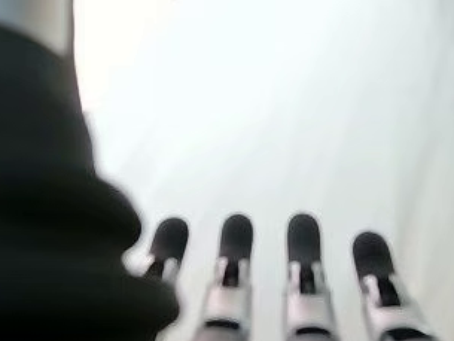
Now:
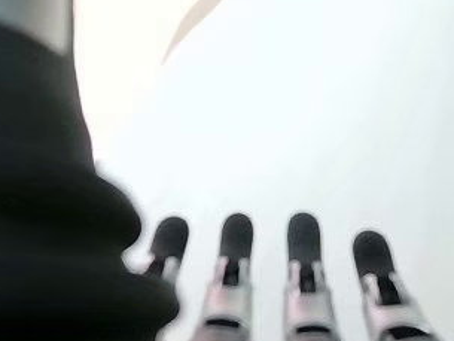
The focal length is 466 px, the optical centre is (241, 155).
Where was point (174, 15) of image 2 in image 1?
out of view
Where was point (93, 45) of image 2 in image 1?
out of view
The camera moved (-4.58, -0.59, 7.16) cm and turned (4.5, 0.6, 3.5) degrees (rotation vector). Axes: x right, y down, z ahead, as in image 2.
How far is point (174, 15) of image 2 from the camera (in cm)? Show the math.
In image 1: out of view, so can't triangulate
Estimated depth ≈ 373.4 cm
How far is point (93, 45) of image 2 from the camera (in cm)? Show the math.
In image 1: out of view, so can't triangulate
Estimated depth ≈ 334.2 cm
